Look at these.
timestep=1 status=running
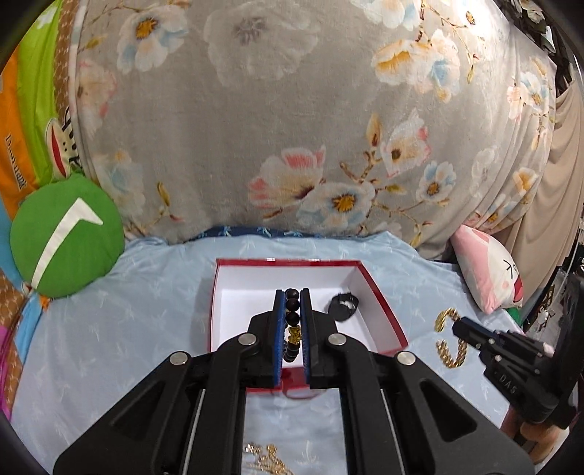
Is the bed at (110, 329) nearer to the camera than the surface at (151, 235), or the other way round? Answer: The bed at (110, 329).
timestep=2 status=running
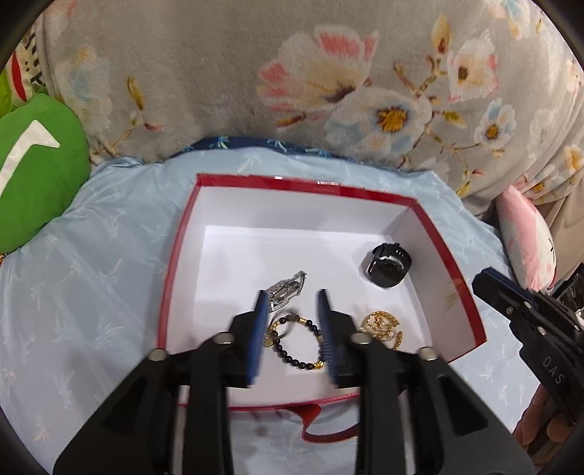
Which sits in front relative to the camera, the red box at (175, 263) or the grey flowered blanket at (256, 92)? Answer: The red box.
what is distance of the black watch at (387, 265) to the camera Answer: 283mm.
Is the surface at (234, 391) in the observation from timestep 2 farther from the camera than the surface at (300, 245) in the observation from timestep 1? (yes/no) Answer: No.
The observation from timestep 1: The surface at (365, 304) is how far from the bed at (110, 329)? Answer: 560mm.
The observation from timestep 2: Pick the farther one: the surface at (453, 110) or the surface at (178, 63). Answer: The surface at (453, 110).
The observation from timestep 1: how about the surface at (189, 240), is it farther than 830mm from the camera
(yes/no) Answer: No.
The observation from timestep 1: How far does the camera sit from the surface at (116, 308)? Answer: 360mm.
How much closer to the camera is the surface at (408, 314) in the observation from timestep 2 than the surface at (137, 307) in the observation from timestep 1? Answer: 102mm.
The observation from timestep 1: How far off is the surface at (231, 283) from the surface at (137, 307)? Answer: 224mm.
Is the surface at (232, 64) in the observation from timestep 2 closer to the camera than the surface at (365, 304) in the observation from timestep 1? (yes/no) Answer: Yes.
